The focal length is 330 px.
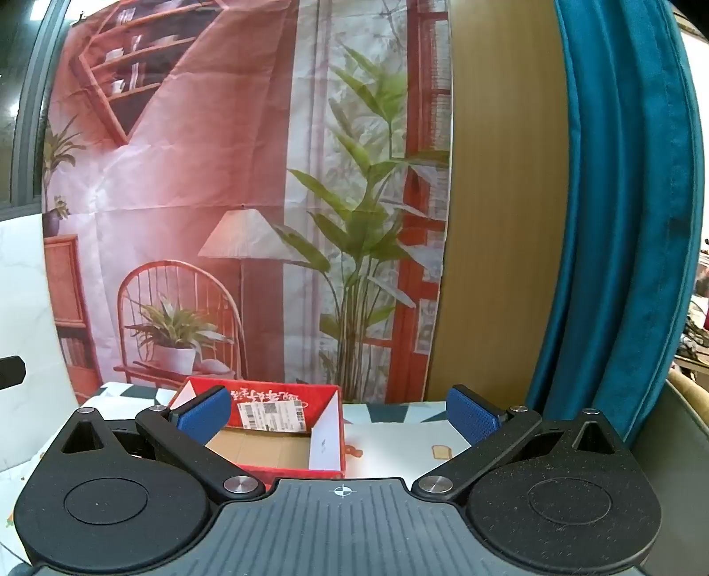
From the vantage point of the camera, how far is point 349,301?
2.723 feet

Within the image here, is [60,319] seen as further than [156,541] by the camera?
Yes

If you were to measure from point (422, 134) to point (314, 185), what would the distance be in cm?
28.9

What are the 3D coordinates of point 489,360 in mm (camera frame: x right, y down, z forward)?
(379, 128, 775)

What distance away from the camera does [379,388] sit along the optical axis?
89.8 centimetres

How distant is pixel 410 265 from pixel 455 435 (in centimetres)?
41.6

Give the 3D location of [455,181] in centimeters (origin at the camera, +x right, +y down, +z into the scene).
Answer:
(27.8, -30.8, 72.4)

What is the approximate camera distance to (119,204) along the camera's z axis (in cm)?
74.2

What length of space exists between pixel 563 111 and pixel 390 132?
42.3 cm

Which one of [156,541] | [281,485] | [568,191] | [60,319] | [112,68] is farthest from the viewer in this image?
[60,319]

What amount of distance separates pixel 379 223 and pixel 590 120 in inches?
20.76

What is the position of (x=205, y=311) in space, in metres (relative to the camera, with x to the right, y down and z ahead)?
(-0.362, 0.005, 0.841)

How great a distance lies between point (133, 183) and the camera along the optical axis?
28.56 inches

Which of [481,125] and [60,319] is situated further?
[60,319]

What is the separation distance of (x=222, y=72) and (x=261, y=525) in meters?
0.909

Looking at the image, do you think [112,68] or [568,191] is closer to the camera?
[568,191]

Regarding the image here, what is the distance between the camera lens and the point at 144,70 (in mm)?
613

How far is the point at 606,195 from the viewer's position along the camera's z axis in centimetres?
36.7

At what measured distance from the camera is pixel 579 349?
16.98 inches

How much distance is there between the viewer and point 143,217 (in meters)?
0.757

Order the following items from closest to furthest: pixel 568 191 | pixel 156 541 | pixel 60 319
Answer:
pixel 156 541 < pixel 568 191 < pixel 60 319

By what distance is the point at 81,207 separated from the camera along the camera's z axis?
734 mm

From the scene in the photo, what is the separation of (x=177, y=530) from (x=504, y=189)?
79.9 centimetres
